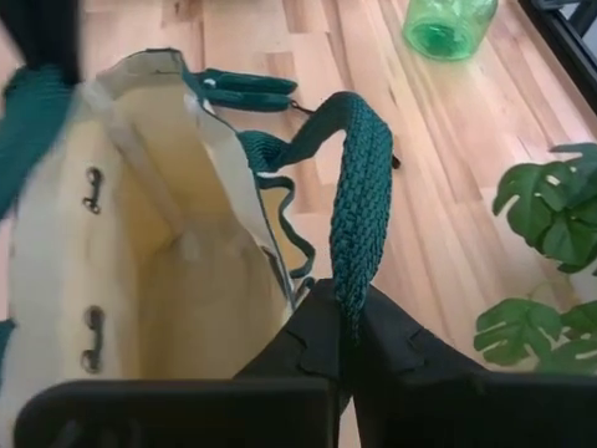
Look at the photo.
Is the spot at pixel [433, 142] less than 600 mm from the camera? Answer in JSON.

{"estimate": true}

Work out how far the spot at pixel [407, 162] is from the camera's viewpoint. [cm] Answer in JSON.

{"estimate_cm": 36.2}

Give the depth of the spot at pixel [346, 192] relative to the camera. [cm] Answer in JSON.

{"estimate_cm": 9.1}

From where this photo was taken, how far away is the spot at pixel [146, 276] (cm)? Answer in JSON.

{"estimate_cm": 28.0}

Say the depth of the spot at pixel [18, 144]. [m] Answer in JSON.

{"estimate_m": 0.099}

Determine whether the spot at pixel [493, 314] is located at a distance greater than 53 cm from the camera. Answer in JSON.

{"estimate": false}

